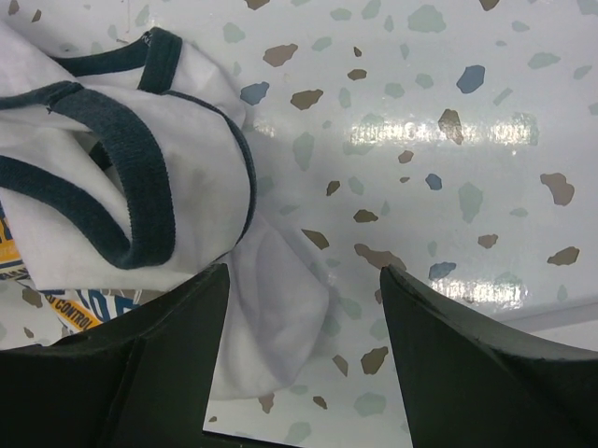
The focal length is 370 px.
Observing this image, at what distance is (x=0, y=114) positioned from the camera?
0.170 meters

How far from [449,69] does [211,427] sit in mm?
264

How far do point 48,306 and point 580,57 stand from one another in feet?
1.204

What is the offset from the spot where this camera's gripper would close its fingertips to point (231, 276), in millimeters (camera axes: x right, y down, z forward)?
(-37, 6, 37)

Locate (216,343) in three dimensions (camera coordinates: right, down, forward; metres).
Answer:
(-0.032, 0.041, 0.131)

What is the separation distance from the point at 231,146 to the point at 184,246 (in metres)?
0.047

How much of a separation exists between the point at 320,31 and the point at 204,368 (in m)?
0.187

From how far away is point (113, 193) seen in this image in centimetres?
17.1

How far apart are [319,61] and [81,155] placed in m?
0.135

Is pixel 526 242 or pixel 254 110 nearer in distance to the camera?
pixel 526 242

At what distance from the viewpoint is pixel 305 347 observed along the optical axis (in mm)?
205

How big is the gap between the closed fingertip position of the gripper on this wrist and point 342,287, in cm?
7.4

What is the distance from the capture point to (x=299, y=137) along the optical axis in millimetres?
216

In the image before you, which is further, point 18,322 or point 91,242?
point 18,322

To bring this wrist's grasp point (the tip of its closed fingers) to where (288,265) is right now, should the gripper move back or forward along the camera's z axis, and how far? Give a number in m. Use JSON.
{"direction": "forward", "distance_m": 0.069}

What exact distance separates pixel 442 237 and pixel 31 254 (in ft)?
0.670

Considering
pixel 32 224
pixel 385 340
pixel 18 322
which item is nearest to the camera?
pixel 32 224

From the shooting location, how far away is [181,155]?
0.134m

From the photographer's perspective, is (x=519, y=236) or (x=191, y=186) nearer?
(x=191, y=186)

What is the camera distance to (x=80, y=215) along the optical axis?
6.38 inches

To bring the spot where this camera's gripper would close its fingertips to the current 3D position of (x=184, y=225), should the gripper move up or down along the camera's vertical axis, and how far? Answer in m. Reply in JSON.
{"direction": "up", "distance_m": 0.020}

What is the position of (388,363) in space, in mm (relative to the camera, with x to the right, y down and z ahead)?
(48, 79, 215)

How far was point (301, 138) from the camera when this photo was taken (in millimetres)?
216

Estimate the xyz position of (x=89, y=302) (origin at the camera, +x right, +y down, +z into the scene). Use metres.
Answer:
(-0.136, 0.046, 0.228)

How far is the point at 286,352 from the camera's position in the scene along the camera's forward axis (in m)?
0.199

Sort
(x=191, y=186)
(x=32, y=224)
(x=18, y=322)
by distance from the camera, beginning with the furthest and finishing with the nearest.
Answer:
(x=18, y=322)
(x=32, y=224)
(x=191, y=186)

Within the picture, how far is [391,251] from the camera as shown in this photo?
0.688ft
